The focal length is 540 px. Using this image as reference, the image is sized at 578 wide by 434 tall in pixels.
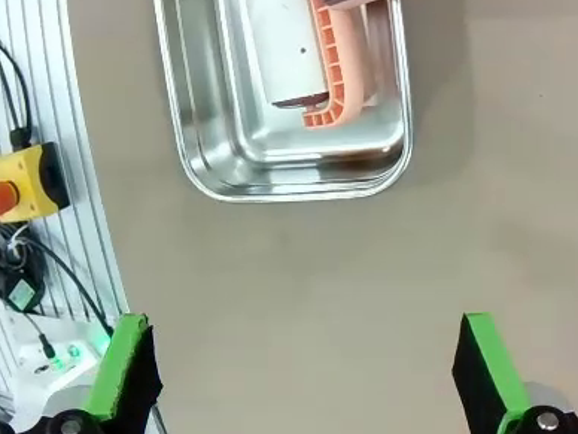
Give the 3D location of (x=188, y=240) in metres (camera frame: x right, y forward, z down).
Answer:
(-0.071, 0.376, 0.017)

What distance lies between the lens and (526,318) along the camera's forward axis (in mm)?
306

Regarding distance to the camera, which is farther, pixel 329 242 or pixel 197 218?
pixel 197 218

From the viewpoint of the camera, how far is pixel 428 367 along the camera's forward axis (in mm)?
340

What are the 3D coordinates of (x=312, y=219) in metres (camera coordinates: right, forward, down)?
(0.014, 0.337, 0.002)

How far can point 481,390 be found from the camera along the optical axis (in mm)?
115

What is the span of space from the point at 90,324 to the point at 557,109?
59.1cm

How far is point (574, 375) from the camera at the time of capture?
306 millimetres

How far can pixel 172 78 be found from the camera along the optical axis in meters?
0.277

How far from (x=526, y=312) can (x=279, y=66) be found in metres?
0.206

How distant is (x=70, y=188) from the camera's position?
0.600 m

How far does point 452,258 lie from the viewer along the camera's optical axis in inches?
12.27

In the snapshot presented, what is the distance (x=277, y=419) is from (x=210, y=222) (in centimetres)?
16.3

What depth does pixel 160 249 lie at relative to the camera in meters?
0.389

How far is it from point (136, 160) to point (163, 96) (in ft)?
0.172

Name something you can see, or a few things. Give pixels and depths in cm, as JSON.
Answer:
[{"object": "cleaning roller", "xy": [280, 18], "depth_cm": 26.4}, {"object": "steel pan", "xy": [179, 46], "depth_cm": 28.2}]

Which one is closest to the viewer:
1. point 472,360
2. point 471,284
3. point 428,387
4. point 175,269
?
point 472,360

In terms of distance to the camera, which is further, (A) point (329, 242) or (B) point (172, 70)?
(A) point (329, 242)
